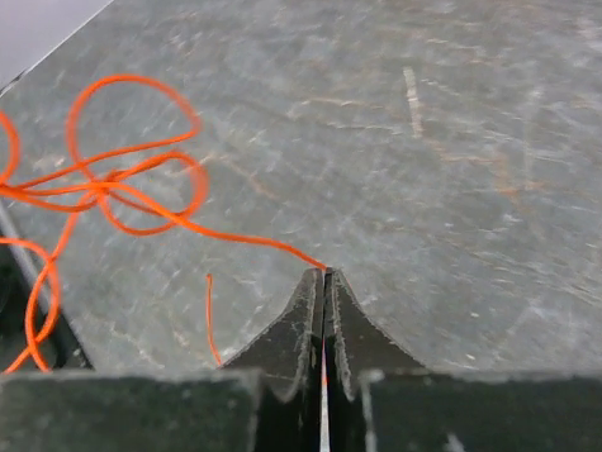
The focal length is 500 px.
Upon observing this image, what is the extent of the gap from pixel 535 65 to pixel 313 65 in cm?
17.8

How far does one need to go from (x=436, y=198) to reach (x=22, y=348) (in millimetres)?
330

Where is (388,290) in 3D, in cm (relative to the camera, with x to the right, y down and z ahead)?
(5.8, 4.2, 32.2)

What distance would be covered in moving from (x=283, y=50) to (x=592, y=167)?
10.78 inches

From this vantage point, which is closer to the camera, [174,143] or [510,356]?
[510,356]

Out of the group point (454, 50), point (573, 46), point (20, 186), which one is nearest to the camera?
point (573, 46)

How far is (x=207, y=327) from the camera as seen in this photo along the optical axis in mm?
354

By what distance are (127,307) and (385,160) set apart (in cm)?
22.4

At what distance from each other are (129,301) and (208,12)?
0.982 feet

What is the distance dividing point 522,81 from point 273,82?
204 mm

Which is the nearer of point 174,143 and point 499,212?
point 499,212

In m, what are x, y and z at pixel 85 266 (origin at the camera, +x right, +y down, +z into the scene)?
(-0.175, 0.033, 0.413)

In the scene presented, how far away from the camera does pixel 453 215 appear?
32.9cm

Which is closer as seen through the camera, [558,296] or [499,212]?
[558,296]

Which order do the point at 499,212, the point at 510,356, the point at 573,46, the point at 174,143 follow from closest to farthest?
the point at 510,356 < the point at 499,212 < the point at 573,46 < the point at 174,143

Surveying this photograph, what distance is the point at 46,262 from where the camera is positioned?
0.429 m

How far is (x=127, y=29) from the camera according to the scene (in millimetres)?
531

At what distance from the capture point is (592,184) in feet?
1.006

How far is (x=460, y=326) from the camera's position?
298mm

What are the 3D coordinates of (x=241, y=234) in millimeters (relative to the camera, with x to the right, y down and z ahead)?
(-44, 7, 377)

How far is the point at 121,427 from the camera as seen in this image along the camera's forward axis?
0.108ft

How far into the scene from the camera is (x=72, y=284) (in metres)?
0.410

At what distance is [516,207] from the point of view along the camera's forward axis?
31.7 cm
